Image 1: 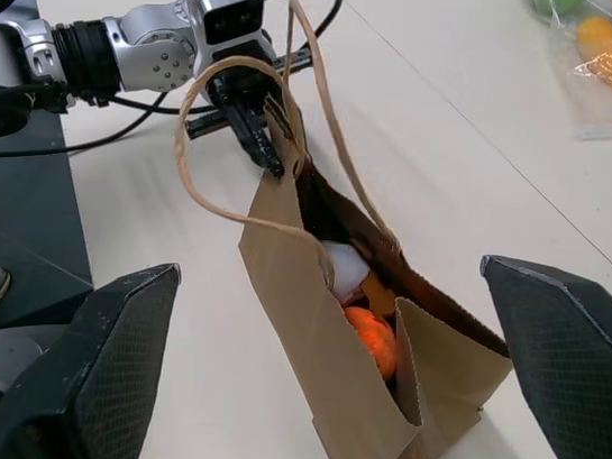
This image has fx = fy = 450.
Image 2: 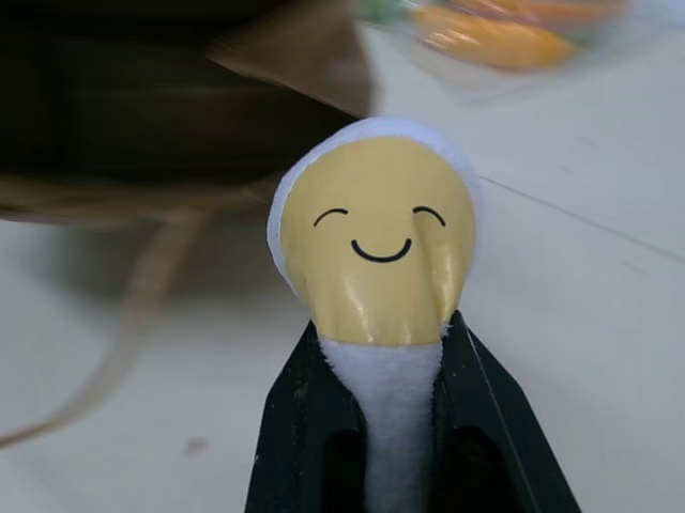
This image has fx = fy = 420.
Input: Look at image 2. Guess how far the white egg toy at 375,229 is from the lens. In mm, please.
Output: roughly 71 mm
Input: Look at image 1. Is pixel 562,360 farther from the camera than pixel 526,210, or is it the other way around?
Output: pixel 526,210
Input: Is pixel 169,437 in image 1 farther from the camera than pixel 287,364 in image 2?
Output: yes
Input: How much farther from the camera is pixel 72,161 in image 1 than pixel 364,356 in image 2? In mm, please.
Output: 371 mm
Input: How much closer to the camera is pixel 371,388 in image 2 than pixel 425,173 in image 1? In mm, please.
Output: 358 mm
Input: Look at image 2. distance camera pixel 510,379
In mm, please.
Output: roughly 64 mm
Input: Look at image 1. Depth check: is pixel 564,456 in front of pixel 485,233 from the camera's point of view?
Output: yes
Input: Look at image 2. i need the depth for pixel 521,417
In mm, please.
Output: roughly 60 mm
